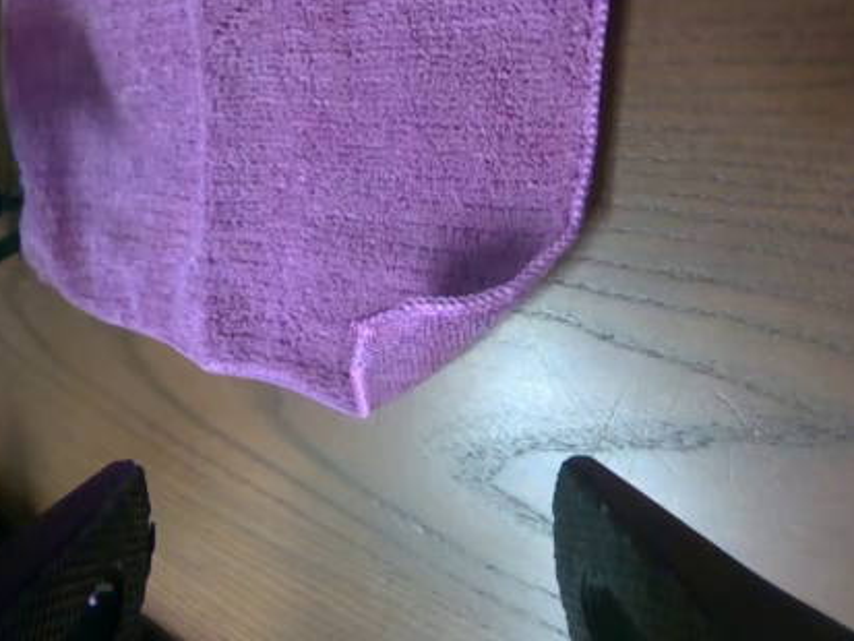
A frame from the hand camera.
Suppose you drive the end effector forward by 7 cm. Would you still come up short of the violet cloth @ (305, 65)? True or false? true
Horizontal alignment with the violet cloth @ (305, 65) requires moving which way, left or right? left
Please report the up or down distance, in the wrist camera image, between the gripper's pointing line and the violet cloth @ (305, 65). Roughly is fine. up: 4 cm
